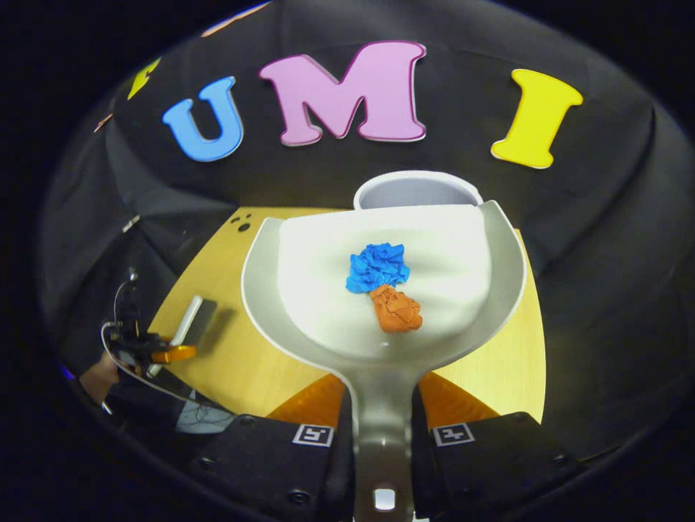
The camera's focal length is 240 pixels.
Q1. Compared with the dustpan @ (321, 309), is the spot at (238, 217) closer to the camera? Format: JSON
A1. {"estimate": false}

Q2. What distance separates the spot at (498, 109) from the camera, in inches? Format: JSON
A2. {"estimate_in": 10.7}

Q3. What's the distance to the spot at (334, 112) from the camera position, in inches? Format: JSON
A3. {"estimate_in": 15.5}

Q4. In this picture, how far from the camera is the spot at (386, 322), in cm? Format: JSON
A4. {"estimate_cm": 15.1}

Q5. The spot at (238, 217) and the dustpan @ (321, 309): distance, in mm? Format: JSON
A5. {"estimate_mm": 722}

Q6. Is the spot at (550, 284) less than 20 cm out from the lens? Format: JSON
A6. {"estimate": false}

